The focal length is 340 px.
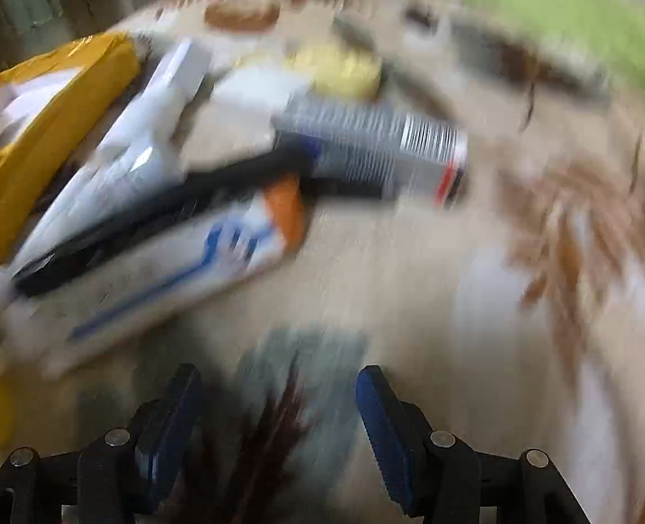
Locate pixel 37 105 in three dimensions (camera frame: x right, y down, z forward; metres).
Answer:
(-0.274, -0.168, 0.228)

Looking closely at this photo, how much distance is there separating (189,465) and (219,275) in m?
0.07

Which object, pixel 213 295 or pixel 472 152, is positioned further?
pixel 472 152

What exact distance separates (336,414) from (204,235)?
0.09 meters

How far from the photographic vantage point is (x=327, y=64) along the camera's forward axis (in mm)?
198

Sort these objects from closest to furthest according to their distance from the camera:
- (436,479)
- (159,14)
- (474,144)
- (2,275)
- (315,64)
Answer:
(436,479) < (2,275) < (474,144) < (315,64) < (159,14)

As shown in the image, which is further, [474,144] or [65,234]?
[474,144]

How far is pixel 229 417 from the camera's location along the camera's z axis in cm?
11.2

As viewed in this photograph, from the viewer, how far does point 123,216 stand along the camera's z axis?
0.12 m

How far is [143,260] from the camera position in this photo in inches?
4.77

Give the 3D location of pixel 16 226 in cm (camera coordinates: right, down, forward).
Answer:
(-18.9, -2.8, 15.1)

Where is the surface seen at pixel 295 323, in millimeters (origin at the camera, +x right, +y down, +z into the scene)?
(-10, 24, 131)

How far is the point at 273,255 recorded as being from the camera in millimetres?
138

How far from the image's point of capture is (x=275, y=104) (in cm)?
16.7

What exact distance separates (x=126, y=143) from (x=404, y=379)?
16.8 centimetres

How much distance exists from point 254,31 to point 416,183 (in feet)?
0.72

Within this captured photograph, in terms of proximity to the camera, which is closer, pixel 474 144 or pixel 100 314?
pixel 100 314

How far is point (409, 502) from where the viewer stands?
62mm

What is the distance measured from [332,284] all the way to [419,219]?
0.178 feet

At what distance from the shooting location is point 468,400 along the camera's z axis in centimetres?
11.6

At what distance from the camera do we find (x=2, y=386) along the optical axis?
4.07 inches

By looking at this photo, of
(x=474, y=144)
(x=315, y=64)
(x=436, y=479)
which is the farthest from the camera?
(x=315, y=64)

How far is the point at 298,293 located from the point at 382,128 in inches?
3.34
